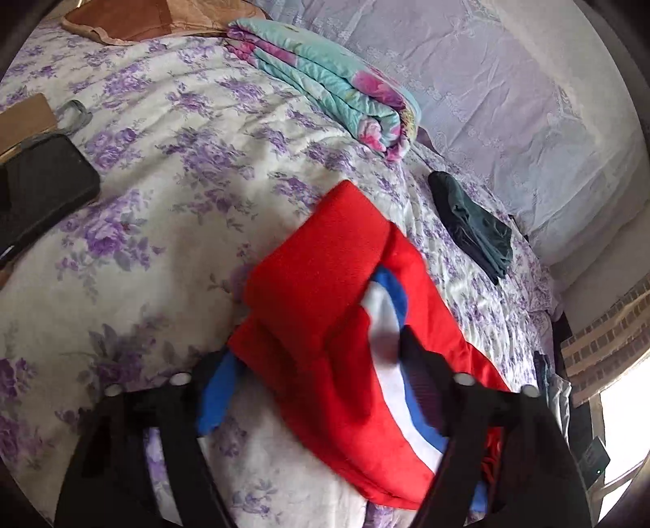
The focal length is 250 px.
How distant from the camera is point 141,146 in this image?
12.2 centimetres

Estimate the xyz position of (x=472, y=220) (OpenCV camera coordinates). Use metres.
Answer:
(0.344, -0.106, 0.495)

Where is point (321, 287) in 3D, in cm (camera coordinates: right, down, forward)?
(0.0, 0.7, 9.0)

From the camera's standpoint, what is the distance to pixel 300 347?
86 millimetres

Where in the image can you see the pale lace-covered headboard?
[507, 102]

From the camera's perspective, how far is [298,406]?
8.4cm

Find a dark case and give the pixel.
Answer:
(40, 191)

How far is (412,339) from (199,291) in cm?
9.7

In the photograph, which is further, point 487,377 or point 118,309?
point 487,377

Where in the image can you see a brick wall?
[609, 336]

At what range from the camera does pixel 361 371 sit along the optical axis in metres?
0.083

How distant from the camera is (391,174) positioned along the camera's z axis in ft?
1.162

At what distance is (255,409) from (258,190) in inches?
5.55

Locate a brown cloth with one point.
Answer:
(133, 20)

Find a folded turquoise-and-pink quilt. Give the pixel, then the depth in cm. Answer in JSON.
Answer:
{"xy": [326, 80], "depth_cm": 34.7}

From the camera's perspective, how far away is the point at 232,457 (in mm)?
73

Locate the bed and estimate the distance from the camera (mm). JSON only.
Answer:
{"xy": [162, 195], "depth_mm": 116}

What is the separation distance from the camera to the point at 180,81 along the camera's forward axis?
18.0 cm

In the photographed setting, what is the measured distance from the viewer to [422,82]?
576 millimetres

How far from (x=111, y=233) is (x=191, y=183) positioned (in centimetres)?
6.3

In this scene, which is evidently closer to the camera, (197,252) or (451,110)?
(197,252)

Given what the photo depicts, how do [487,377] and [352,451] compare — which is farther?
[487,377]

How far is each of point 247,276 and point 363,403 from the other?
85 mm
